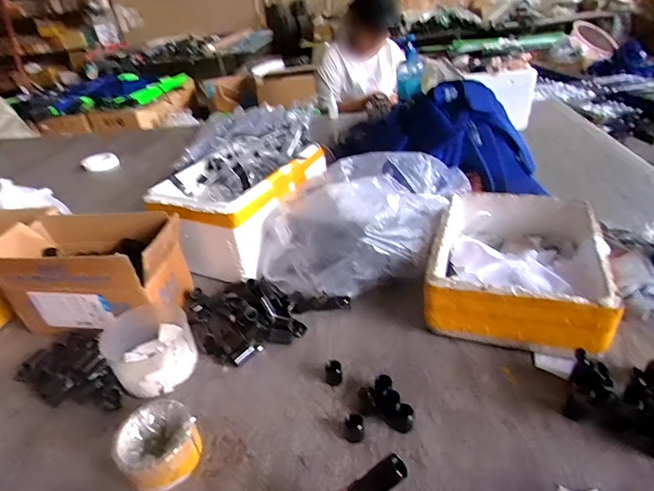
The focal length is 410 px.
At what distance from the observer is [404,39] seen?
1.367 meters

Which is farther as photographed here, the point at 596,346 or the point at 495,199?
the point at 495,199

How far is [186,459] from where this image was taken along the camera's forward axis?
457 millimetres

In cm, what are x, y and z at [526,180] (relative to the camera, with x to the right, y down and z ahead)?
(40.4, -13.0, 82.3)

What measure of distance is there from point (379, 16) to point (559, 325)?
1651mm

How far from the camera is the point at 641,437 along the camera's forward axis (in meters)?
0.436

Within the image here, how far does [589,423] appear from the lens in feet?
1.520

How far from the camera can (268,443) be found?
0.496 meters

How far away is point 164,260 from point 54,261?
148mm

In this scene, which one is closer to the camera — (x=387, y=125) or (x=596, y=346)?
(x=596, y=346)

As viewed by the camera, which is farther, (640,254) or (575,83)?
(575,83)

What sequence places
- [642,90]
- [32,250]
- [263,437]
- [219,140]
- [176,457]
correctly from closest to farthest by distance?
[176,457] → [263,437] → [32,250] → [219,140] → [642,90]

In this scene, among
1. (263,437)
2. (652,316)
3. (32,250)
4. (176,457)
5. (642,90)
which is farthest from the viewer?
(642,90)

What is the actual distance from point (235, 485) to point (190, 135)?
1457 millimetres

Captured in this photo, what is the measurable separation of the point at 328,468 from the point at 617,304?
38.8cm

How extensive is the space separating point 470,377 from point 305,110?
1289mm

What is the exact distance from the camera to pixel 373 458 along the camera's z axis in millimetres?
463

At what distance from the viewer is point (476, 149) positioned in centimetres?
83.6

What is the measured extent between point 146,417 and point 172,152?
1.422 m

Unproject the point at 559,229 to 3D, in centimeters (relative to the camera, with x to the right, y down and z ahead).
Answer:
(38.8, -2.6, 68.0)

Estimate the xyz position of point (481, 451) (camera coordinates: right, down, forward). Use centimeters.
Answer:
(17.5, 23.3, 46.1)

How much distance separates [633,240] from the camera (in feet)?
2.187

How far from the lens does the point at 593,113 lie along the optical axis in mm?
1578
